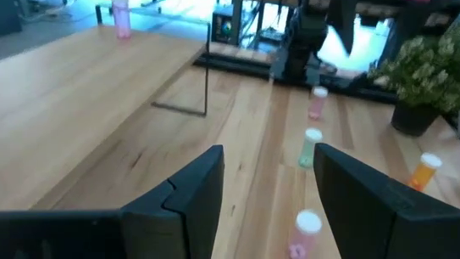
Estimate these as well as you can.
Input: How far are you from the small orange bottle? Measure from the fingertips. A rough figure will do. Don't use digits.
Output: Sixteen inches
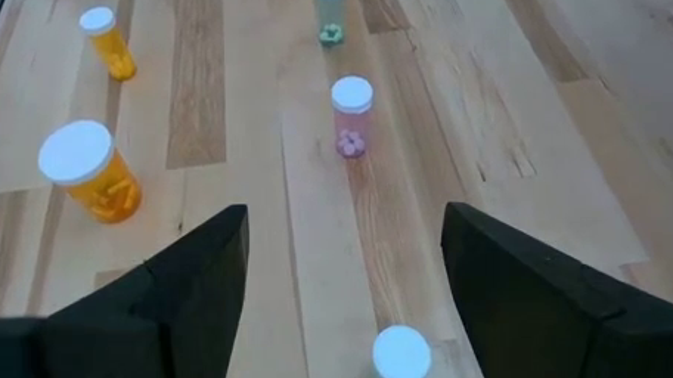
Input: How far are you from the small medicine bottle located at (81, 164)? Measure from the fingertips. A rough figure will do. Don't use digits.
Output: Nine inches
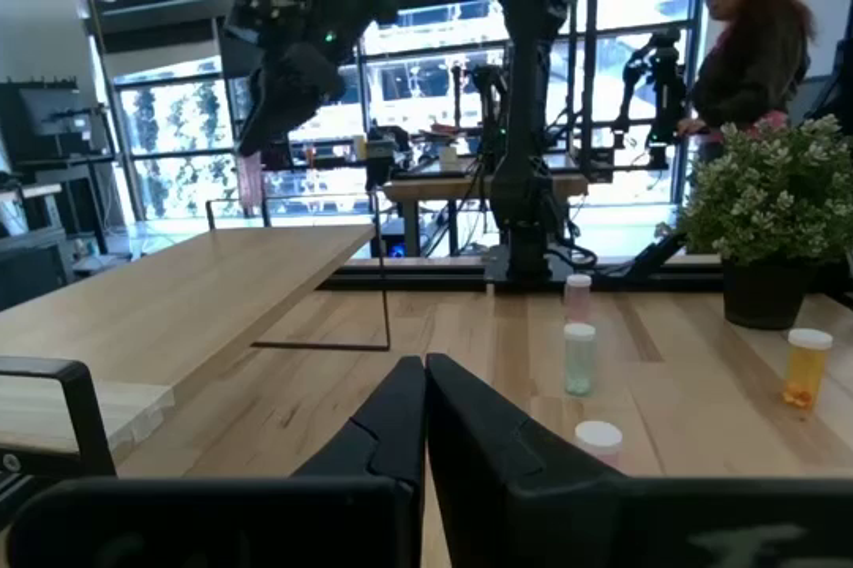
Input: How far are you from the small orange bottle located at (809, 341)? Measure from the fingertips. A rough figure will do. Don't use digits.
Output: Eighteen inches
